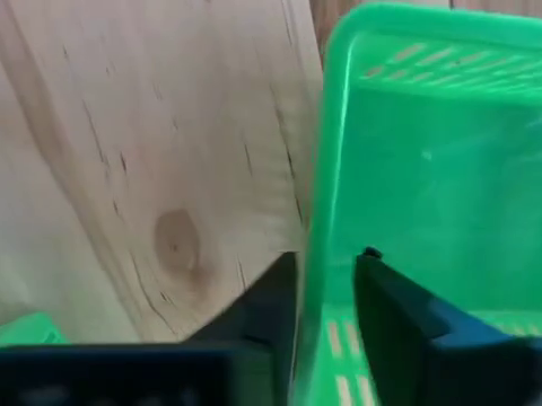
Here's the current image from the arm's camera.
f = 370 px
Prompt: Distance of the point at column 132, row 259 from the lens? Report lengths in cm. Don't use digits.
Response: Fourteen centimetres.

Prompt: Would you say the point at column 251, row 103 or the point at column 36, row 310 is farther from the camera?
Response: The point at column 36, row 310.

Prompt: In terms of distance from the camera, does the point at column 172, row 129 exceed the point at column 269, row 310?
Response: Yep.

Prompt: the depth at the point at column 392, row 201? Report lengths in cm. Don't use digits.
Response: Thirteen centimetres.

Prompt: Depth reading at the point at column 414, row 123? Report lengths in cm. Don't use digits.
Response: Twelve centimetres.

